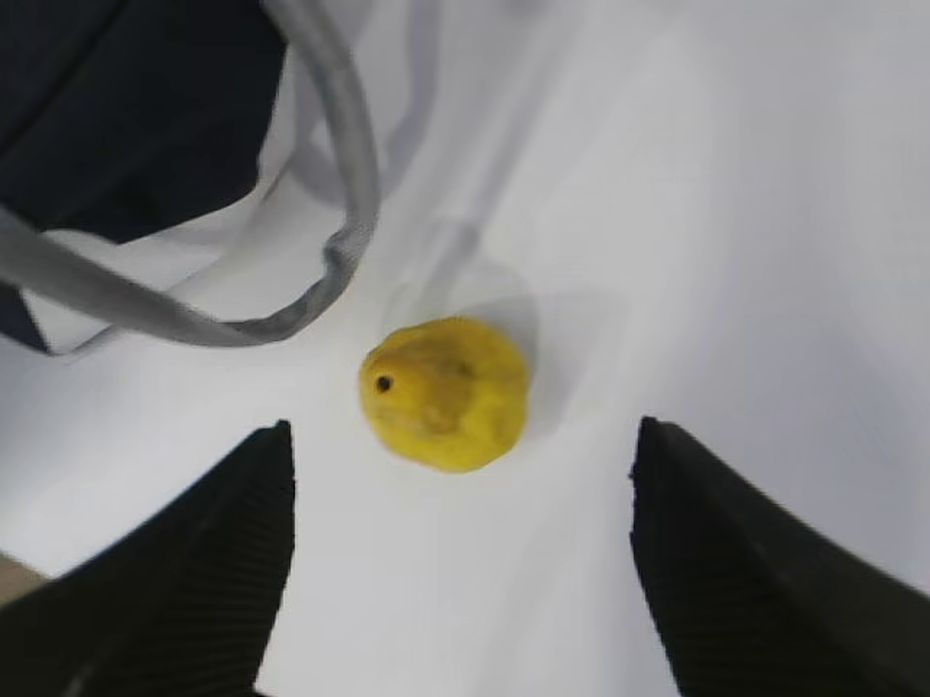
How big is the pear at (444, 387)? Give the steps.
Actual size ≈ 6.5 cm
Opposite edges: (444, 318), (444, 471)
Size in pixels = 471 - 318 = 153 px
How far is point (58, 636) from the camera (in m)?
0.065
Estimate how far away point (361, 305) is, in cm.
34.9
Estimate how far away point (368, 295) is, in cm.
34.9
